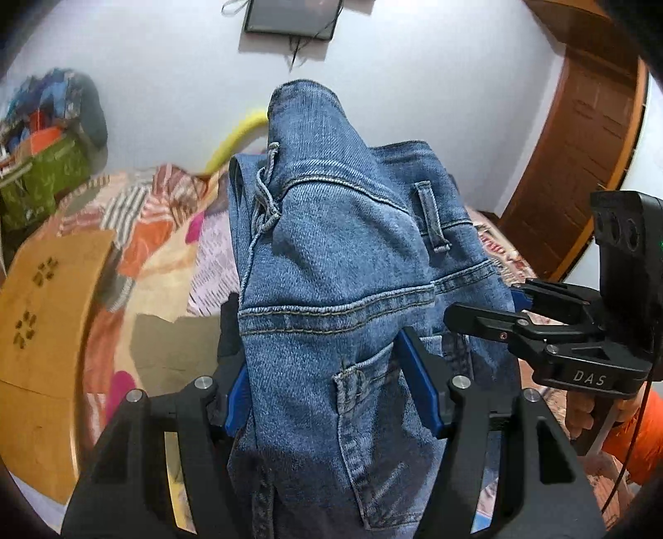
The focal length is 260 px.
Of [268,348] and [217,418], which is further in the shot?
[268,348]

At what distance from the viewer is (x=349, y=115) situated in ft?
3.850

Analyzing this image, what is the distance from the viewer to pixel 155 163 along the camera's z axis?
1.007 metres

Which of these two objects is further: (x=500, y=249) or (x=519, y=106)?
(x=519, y=106)

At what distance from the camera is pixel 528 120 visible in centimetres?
137.4

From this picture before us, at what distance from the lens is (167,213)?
0.544 m

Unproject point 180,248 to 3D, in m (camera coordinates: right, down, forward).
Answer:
(-0.257, -0.033, 0.375)

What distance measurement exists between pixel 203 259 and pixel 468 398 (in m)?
0.375

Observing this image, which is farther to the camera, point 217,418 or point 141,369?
point 141,369

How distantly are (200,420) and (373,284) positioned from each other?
89 millimetres

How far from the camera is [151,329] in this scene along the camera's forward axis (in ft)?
0.667

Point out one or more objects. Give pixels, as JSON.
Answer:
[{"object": "wooden board", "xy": [46, 324]}, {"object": "wooden door", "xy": [580, 149]}]

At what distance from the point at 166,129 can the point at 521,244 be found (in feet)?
8.623

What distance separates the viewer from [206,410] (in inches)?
2.52

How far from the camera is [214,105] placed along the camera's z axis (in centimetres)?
93.0

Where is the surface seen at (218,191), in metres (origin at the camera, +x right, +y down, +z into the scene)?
(-0.235, -0.156, 0.471)

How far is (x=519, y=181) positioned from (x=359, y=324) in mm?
2448

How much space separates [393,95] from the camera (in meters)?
1.133
